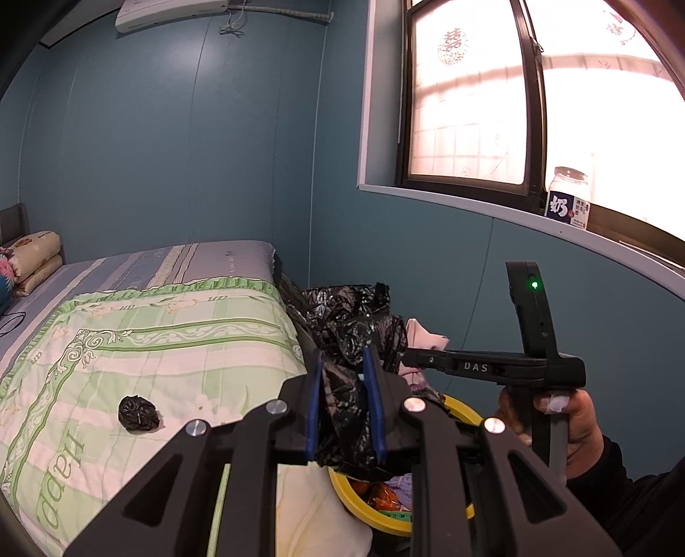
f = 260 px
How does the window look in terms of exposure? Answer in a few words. Very bright and overexposed
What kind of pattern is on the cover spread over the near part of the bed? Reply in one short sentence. It has pale green and white bands with green scrolling decoration.
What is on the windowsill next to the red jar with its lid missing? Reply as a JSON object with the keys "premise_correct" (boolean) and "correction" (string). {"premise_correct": false, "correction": "The jar on the windowsill is not red and its lid is on; it is a clear or whitish jar with a dark label bearing a white character."}
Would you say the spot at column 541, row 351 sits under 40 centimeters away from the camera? yes
